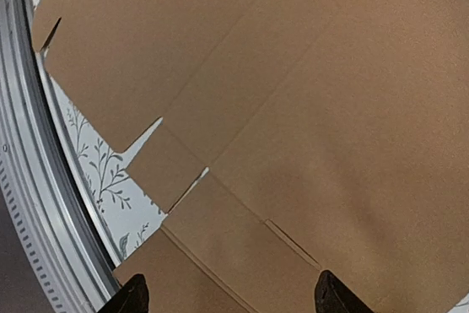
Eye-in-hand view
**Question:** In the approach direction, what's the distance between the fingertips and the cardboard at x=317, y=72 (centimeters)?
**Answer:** about 14.7 centimetres

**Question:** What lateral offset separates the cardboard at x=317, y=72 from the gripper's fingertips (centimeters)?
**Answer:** right 6.7 centimetres

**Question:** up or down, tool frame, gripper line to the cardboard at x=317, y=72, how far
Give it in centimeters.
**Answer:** up 4.7 centimetres

